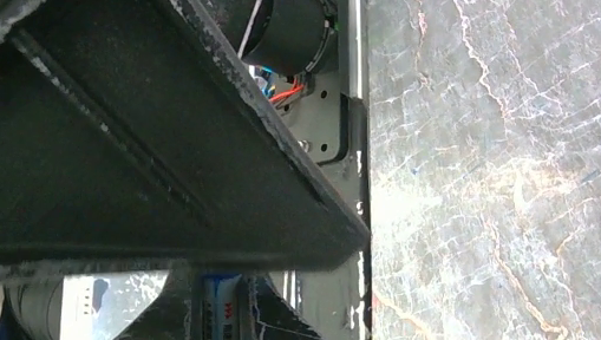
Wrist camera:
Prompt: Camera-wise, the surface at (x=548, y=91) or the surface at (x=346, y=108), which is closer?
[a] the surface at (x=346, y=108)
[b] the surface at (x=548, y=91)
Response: [b] the surface at (x=548, y=91)

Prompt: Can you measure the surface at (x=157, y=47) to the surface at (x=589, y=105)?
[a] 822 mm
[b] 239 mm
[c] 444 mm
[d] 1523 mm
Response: [b] 239 mm

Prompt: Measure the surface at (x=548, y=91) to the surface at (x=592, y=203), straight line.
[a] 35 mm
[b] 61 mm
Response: [b] 61 mm

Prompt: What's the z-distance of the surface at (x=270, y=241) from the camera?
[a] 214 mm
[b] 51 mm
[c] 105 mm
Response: [c] 105 mm

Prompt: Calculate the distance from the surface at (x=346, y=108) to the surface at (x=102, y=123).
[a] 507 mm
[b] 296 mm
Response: [b] 296 mm

